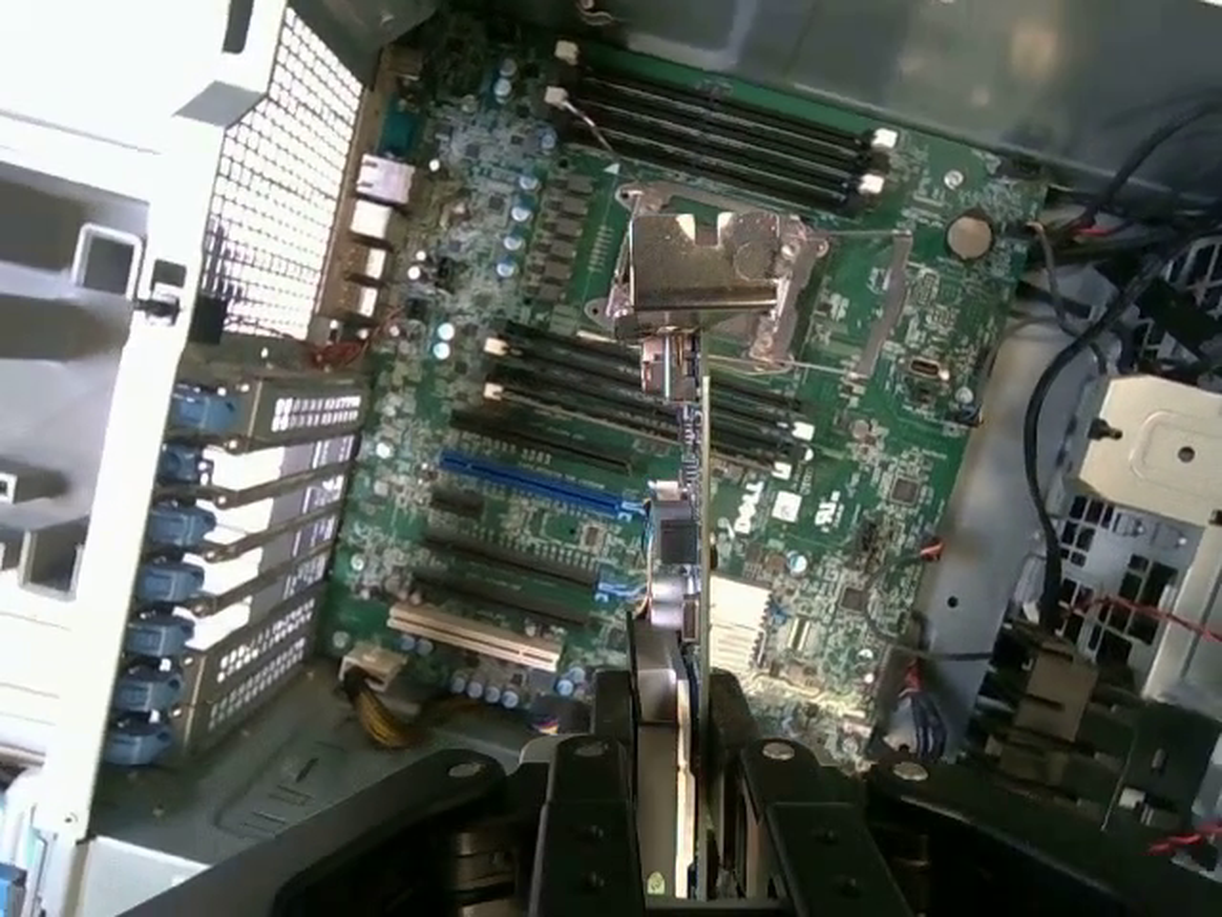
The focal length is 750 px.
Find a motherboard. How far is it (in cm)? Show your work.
Pixel: (499, 526)
Edge pixels: (375, 330), (953, 482)
Apparent size = sqrt((953 - 375)**2 + (482 - 330)**2) = 598 px
Actual size ~ 28.8 cm
Distance from the camera = focal length * actual size / apparent size = 750 * 28.8 / 598 = 36.1 cm
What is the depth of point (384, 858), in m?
0.086
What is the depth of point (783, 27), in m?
0.294
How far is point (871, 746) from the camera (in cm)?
37.9
